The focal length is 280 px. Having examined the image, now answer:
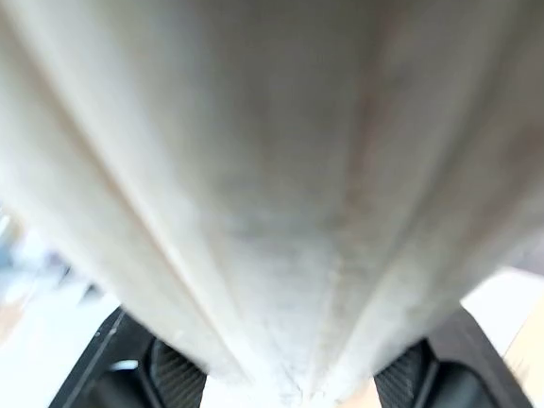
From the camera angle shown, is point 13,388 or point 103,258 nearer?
point 103,258

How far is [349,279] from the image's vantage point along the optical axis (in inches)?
1.78

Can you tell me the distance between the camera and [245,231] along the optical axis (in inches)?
1.61

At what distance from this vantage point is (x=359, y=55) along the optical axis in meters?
0.031

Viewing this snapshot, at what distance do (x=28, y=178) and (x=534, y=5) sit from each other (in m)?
0.064

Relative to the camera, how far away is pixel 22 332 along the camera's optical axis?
1.354ft

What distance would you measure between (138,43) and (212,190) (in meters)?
0.018

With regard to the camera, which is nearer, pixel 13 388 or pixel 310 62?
pixel 310 62

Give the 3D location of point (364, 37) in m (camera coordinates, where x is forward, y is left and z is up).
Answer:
(0.031, -0.010, 0.017)

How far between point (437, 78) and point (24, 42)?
46mm

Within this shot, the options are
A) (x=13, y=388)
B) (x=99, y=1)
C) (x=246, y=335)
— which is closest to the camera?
(x=99, y=1)

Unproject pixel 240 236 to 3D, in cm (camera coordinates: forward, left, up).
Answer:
(4.2, 0.5, -0.5)

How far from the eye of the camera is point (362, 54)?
3.1 cm

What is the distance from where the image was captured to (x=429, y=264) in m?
0.045

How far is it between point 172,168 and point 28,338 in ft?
1.739

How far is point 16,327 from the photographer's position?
42.3 centimetres

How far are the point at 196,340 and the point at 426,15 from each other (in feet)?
0.209

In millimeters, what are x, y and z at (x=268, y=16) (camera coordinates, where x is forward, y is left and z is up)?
(30, 0, 19)

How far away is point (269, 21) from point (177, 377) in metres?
0.067

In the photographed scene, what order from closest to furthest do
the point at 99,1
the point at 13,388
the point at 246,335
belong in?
the point at 99,1 < the point at 246,335 < the point at 13,388

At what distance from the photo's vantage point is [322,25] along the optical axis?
30mm

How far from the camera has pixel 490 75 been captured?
3.3 centimetres
